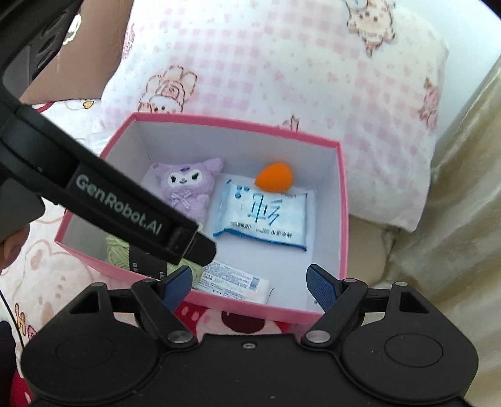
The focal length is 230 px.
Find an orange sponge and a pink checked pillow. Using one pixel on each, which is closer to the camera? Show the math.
Orange sponge: pixel (277, 177), depth ≈ 29.9 cm
Pink checked pillow: pixel (353, 72), depth ≈ 25.9 cm
Compare the depths: 25.9 < 29.9
Closer: pink checked pillow
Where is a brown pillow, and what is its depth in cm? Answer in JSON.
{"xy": [84, 65], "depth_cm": 35.6}
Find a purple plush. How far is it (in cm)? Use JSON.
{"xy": [187, 185], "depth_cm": 29.9}
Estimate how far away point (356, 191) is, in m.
0.327
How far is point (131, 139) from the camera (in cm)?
28.7
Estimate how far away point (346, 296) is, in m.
0.078
